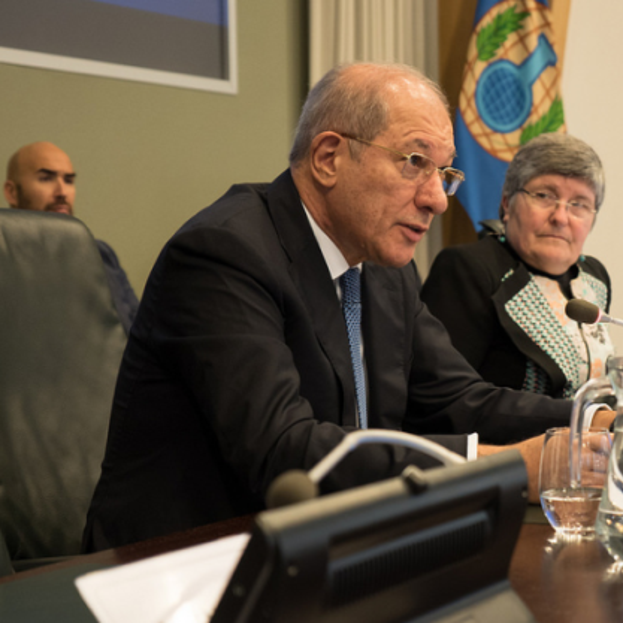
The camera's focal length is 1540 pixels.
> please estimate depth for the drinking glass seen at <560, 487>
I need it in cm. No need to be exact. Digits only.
161
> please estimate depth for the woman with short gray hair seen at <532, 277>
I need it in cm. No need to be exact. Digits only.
293
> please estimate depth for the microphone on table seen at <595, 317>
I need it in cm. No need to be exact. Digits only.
178
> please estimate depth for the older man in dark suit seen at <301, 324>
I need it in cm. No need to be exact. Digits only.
195
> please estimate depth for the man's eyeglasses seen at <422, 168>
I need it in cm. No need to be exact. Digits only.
212
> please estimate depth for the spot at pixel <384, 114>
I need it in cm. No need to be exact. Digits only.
209
